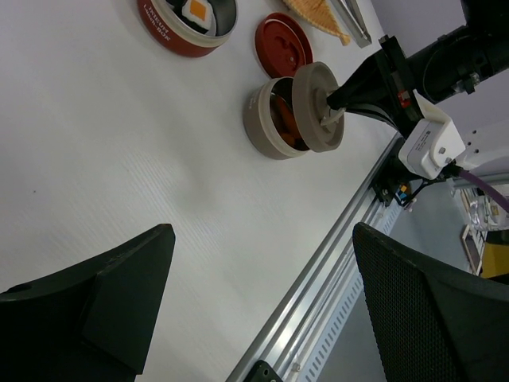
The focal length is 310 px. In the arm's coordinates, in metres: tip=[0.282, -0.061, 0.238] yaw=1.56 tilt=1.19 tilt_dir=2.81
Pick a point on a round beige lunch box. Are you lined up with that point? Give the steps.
Round beige lunch box: pixel (301, 105)
Going straight down, the gripper lands at: (128, 245)
Gap right in the image ≈ 0.155 m
Gap up in the image ≈ 0.166 m
Image right, in the arm's axes = (cos(yaw), sin(yaw)) = (cos(1.56), sin(1.56)) = (0.011, 1.000)
Image up, in the arm's axes = (-sin(yaw), cos(yaw)) = (-1.000, 0.011)
Move = gap right * image right + gap up * image up = 0.155 * (0.011, 1.000) + 0.166 * (-1.000, 0.011) = (-0.164, 0.157) m
Target = tip + move = (0.282, -0.061) + (-0.164, 0.157) = (0.118, 0.096) m
Distance to move = sqrt((-0.164)^2 + 0.157^2) = 0.227 m
Lined up (within 0.02 m)? 0.227 >= 0.02, so no
